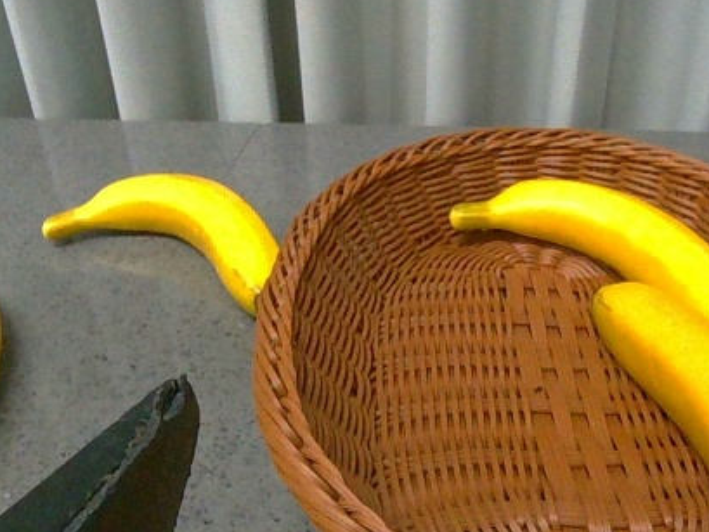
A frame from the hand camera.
the yellow banana at (600,220) side relative to gripper (left/right): right
Tool tip up/down in camera frame to the basket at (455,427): down
TCP lateral offset to the basket (centimetres): right: 1.5
TCP approach offset of the yellow banana at (600,220) (centimetres): 26.1
